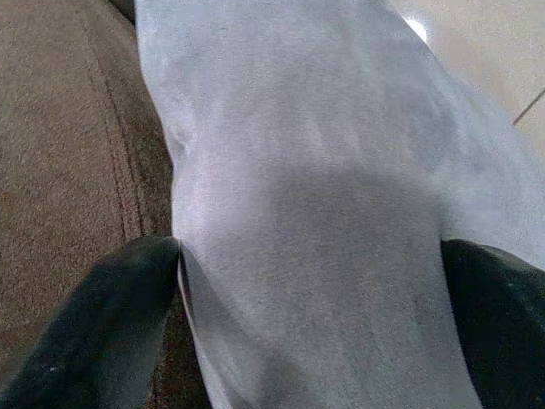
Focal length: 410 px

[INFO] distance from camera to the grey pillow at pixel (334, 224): 8.8 cm
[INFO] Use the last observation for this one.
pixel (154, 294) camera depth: 8.3 cm
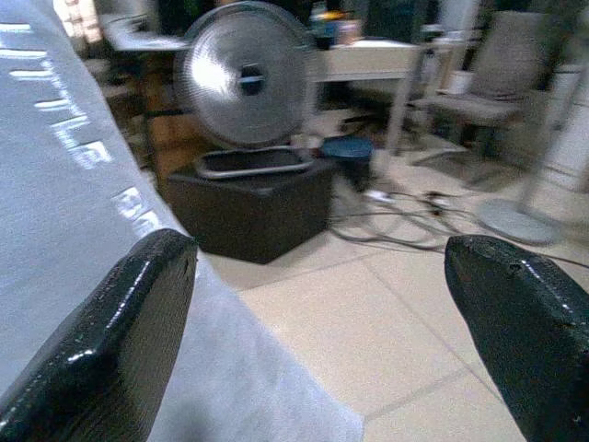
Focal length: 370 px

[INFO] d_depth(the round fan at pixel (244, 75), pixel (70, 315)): 102.1 cm
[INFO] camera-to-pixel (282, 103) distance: 115.6 cm
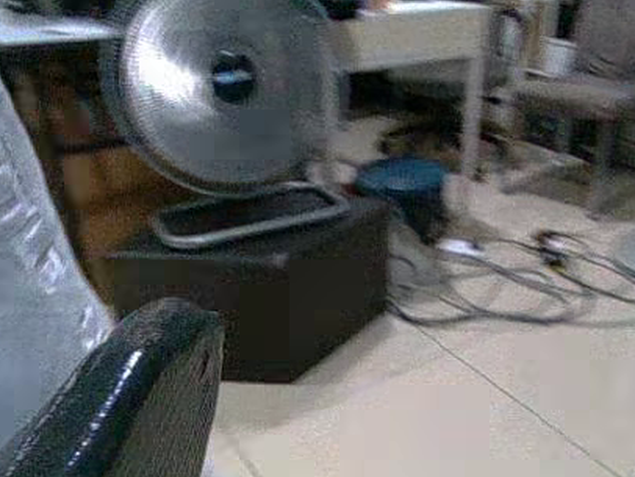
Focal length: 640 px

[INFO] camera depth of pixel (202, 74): 118.2 cm
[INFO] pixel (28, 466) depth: 6.2 cm
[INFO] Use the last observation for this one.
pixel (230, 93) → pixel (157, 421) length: 112.0 cm
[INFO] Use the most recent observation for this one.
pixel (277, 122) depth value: 122.2 cm
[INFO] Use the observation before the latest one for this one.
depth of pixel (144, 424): 7.3 cm
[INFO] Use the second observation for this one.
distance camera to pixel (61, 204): 15.8 cm
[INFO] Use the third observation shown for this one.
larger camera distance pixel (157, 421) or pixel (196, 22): pixel (196, 22)
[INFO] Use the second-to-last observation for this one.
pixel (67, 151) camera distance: 17.1 cm
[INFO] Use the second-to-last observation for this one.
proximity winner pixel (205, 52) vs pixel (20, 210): pixel (20, 210)
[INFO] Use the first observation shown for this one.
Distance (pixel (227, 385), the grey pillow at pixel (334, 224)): 4.1 cm
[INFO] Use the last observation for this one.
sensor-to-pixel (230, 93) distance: 115.3 cm
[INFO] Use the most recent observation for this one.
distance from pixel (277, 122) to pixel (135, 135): 25.3 cm
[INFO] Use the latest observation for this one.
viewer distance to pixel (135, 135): 117.1 cm
